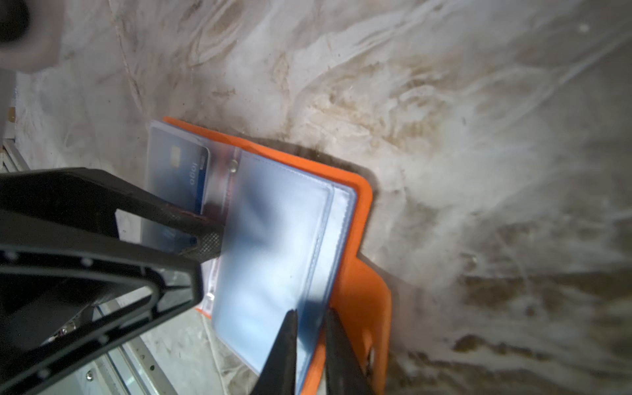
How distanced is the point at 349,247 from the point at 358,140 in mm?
40

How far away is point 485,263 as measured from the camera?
0.071 m

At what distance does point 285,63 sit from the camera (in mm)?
103

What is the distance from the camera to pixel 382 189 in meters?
0.085

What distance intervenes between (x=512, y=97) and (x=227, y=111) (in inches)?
4.79

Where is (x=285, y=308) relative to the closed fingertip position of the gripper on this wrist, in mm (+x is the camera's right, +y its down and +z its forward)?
(-11, -3, 5)

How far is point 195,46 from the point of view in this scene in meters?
0.133

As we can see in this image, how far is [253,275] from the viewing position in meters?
0.107

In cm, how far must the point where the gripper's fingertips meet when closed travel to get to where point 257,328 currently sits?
3.1

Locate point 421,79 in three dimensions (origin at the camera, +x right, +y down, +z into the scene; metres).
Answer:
(0.038, -0.038, 0.077)

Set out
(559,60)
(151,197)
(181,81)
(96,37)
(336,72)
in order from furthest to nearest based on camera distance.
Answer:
(96,37) → (181,81) → (151,197) → (336,72) → (559,60)

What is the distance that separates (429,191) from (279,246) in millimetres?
64

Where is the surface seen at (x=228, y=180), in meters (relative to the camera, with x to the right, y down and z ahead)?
(-0.042, -0.007, 0.111)

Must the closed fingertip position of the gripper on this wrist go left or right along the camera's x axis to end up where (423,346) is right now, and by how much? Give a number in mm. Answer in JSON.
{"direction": "right", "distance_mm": 42}

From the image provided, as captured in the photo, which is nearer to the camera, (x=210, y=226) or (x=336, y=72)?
(x=336, y=72)

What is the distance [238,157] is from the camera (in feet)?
0.355

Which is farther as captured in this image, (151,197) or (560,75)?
(151,197)

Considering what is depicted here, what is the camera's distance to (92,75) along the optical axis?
20.4cm

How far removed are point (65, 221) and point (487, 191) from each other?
17.6 cm

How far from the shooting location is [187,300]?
7.8 centimetres

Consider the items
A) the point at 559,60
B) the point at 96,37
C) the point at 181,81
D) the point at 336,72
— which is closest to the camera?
the point at 559,60

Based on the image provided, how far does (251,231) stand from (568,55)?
0.120 m

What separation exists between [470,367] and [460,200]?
0.053m

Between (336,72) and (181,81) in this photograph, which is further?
(181,81)

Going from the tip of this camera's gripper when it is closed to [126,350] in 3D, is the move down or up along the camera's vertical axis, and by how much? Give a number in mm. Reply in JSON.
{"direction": "down", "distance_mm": 79}

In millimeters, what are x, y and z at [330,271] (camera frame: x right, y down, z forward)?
(7, 28, 89)

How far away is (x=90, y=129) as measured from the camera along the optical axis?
0.699 feet
